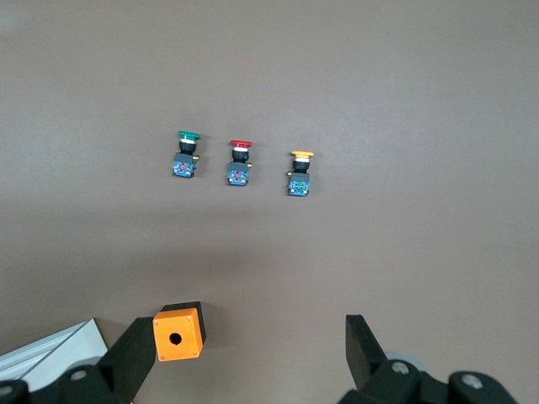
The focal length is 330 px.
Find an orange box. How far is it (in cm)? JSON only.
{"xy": [178, 324], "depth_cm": 55.6}
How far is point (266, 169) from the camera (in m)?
0.588
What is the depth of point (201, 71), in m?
0.572
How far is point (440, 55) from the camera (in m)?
0.560
